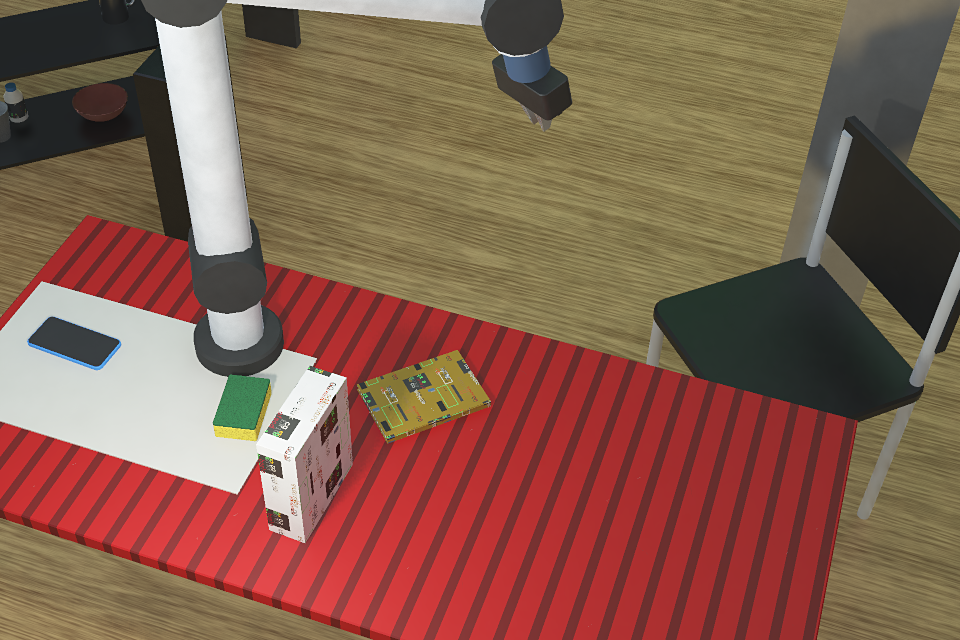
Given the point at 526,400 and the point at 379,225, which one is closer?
the point at 526,400

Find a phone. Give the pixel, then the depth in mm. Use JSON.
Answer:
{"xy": [74, 343], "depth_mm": 2143}

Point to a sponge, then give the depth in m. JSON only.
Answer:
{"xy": [242, 408], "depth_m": 2.023}

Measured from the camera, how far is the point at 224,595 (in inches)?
110.92

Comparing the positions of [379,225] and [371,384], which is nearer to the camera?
[371,384]

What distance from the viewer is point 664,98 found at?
409.5cm

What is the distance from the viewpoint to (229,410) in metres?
2.020

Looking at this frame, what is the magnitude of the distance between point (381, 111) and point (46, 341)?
2.025 m

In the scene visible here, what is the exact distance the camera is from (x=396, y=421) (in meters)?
2.045

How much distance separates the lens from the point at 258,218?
144.03 inches

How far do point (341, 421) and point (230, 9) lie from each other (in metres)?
2.824

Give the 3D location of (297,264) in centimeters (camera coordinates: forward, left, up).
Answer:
(353.4, 49.1, 14.9)

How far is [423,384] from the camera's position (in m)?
2.099

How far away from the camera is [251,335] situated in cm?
209.7

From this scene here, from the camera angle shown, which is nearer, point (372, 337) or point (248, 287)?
point (248, 287)

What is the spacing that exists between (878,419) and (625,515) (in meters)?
1.471

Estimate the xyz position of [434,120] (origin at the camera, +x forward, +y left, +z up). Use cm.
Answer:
(398.7, 13.8, 60.5)

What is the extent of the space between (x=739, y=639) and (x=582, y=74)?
266.0cm

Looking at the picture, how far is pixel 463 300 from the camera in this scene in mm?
3455
